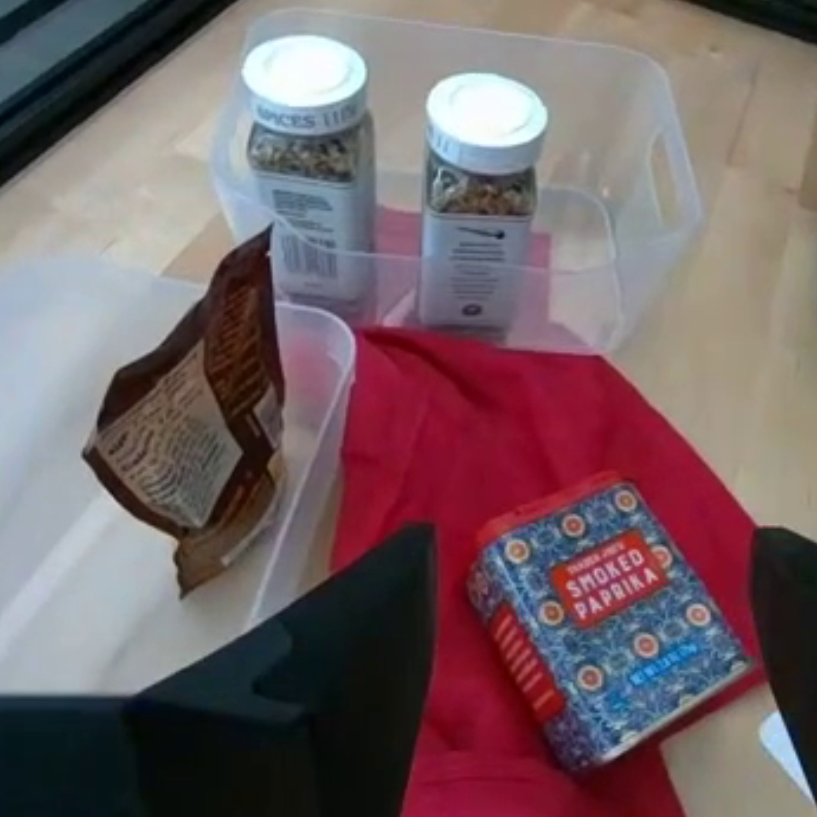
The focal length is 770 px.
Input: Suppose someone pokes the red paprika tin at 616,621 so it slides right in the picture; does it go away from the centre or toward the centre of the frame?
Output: away from the centre
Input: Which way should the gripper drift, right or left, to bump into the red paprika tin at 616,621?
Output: right
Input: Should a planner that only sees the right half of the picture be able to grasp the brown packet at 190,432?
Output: no
